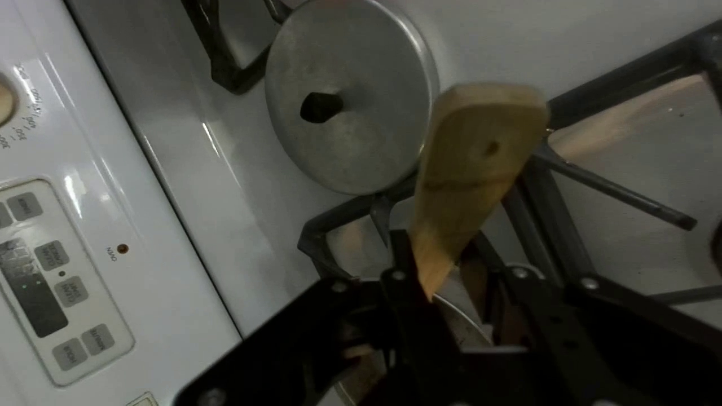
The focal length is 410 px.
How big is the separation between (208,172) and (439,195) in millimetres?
354

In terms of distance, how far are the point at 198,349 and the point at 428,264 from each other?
249mm

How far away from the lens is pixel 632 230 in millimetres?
273

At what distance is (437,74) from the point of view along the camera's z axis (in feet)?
0.980

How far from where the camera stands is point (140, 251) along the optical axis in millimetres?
329

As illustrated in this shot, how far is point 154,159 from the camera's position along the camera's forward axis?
39.5 cm

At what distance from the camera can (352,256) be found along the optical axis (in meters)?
0.415

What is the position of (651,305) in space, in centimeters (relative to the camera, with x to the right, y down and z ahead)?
(7.7, 2.7, 11.1)

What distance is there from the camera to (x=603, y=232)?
0.282m

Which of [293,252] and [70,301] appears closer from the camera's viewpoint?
[70,301]

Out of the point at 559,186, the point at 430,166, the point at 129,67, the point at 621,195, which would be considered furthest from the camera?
the point at 129,67

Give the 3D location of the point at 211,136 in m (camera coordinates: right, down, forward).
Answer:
(-0.161, -0.073, 0.437)

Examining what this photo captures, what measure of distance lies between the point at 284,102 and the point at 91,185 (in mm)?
164

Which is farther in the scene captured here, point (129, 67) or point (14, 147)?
point (129, 67)

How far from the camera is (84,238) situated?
0.312 meters

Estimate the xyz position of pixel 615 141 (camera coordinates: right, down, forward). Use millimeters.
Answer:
(159, -41, 262)

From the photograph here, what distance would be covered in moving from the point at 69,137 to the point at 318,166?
193 millimetres

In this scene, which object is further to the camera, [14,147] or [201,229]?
[201,229]

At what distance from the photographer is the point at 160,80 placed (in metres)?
0.413

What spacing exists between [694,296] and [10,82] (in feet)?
1.547

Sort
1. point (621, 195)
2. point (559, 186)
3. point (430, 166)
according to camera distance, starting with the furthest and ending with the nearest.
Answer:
point (559, 186)
point (621, 195)
point (430, 166)

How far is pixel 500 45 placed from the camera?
271 mm

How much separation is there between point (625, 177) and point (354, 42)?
0.670 ft
